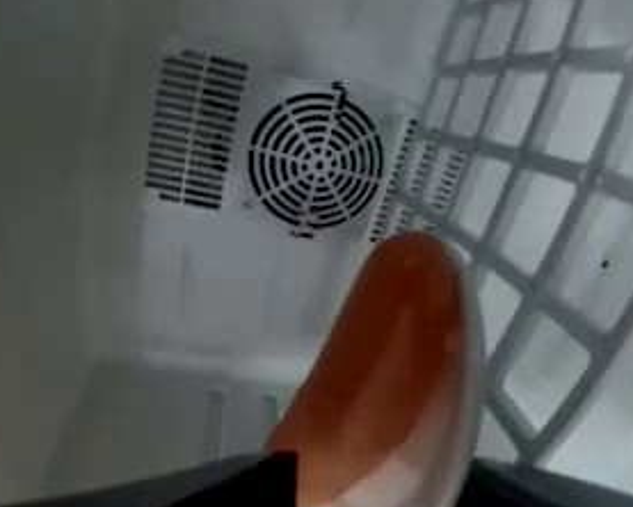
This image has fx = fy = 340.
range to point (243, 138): 193 millimetres
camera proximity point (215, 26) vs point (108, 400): point (215, 26)
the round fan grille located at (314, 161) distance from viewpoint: 197 millimetres
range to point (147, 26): 166 millimetres
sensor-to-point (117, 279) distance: 216 millimetres
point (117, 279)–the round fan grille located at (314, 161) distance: 147 millimetres
